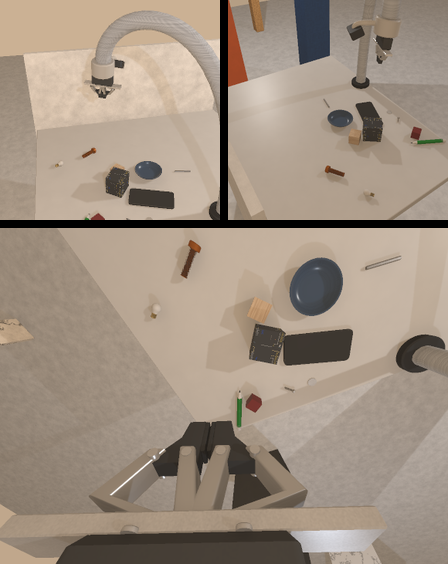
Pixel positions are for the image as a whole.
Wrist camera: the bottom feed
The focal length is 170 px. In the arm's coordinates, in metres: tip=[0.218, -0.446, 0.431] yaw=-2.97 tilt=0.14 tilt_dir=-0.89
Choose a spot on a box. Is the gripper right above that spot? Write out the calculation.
Box: at (266, 344)
Going straight down, the gripper lands at: (242, 330)
Error right in the image ~ 0.055 m
Error up in the image ~ -0.019 m
Image right, in the arm's axes = (cos(yaw), sin(yaw)) = (cos(-2.97), sin(-2.97)) = (-0.985, -0.171)
Image up, in the arm's axes = (-sin(yaw), cos(yaw)) = (0.171, -0.985)
Move = error right * image right + error up * image up = 0.055 * (-0.985, -0.171) + (-0.019) * (0.171, -0.985) = (-0.057, 0.009) m
Goal = tip + move = (0.218, -0.446) + (-0.057, 0.009) = (0.161, -0.437) m
Length of the move = sqrt((-0.057)**2 + 0.009**2) = 0.058 m
Lined up (within 0.02 m)? 0.058 >= 0.02, so no
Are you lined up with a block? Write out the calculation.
Block: at (259, 310)
Going straight down, the gripper lands at: (242, 330)
Error right in the image ~ 0.039 m
Error up in the image ~ 0.047 m
Image right, in the arm's axes = (cos(yaw), sin(yaw)) = (cos(-2.97), sin(-2.97)) = (-0.985, -0.171)
Image up, in the arm's axes = (-sin(yaw), cos(yaw)) = (0.171, -0.985)
Move = error right * image right + error up * image up = 0.039 * (-0.985, -0.171) + 0.047 * (0.171, -0.985) = (-0.030, -0.053) m
Goal = tip + move = (0.218, -0.446) + (-0.030, -0.053) = (0.188, -0.499) m
Length of the move = sqrt((-0.030)**2 + (-0.053)**2) = 0.061 m
Lined up (within 0.02 m)? 0.061 >= 0.02, so no
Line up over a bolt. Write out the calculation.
Bolt: at (190, 257)
Going straight down, the gripper lands at: (242, 330)
Error right in the image ~ -0.102 m
Error up in the image ~ 0.151 m
Image right, in the arm's axes = (cos(yaw), sin(yaw)) = (cos(-2.97), sin(-2.97)) = (-0.985, -0.171)
Image up, in the arm's axes = (-sin(yaw), cos(yaw)) = (0.171, -0.985)
Move = error right * image right + error up * image up = -0.102 * (-0.985, -0.171) + 0.151 * (0.171, -0.985) = (0.126, -0.131) m
Goal = tip + move = (0.218, -0.446) + (0.126, -0.131) = (0.344, -0.577) m
Length of the move = sqrt(0.126**2 + (-0.131)**2) = 0.182 m
Already lined up (within 0.02 m)? 0.182 >= 0.02, so no
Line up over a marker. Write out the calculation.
Marker: at (239, 412)
Going straight down, the gripper lands at: (242, 330)
Error right in the image ~ -0.017 m
Error up in the image ~ -0.232 m
Image right, in the arm's axes = (cos(yaw), sin(yaw)) = (cos(-2.97), sin(-2.97)) = (-0.985, -0.171)
Image up, in the arm's axes = (-sin(yaw), cos(yaw)) = (0.171, -0.985)
Move = error right * image right + error up * image up = -0.017 * (-0.985, -0.171) + (-0.232) * (0.171, -0.985) = (-0.023, 0.231) m
Goal = tip + move = (0.218, -0.446) + (-0.023, 0.231) = (0.195, -0.215) m
Length of the move = sqrt((-0.023)**2 + 0.231**2) = 0.232 m
Already lined up (within 0.02 m)? 0.232 >= 0.02, so no
